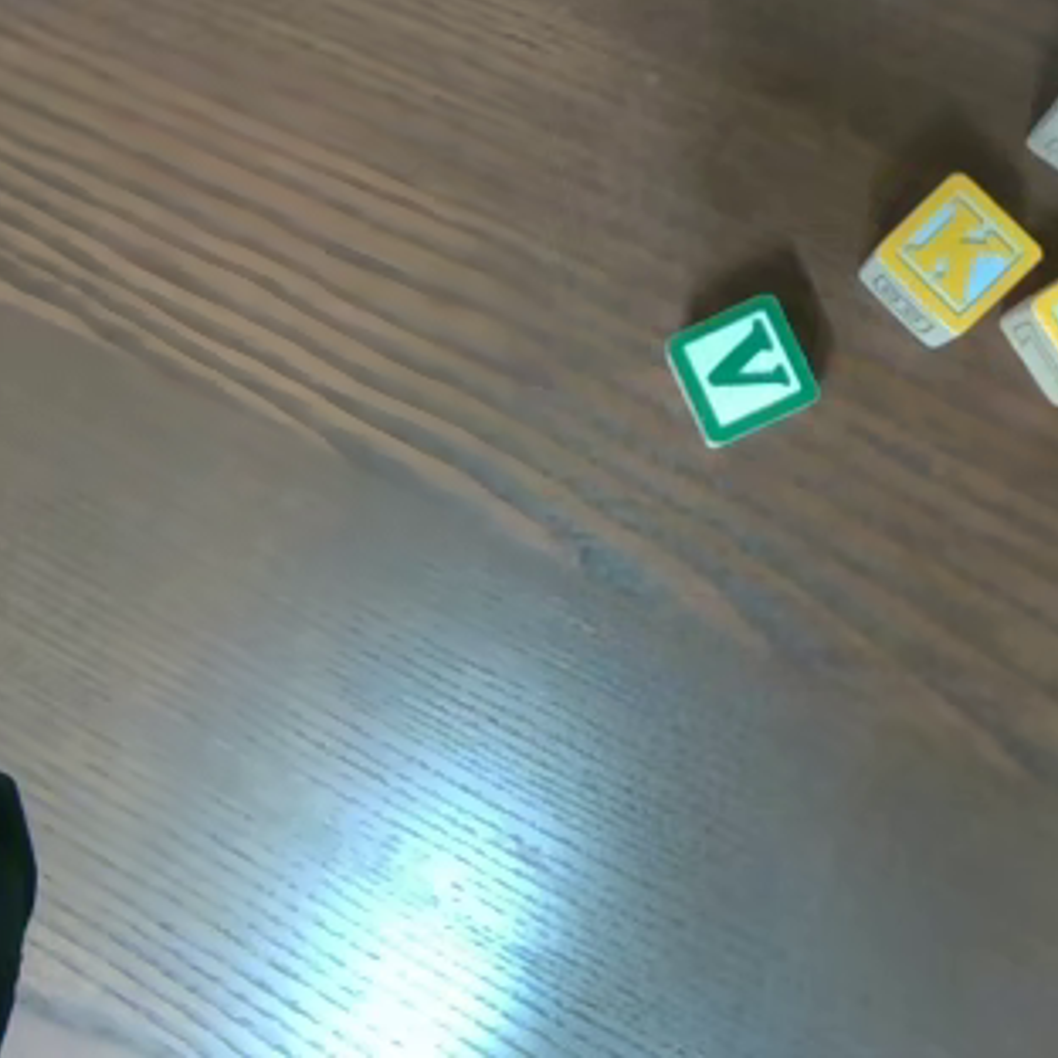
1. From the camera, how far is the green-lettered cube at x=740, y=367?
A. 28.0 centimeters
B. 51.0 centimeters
A
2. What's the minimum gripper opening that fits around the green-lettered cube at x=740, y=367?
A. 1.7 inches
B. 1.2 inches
B
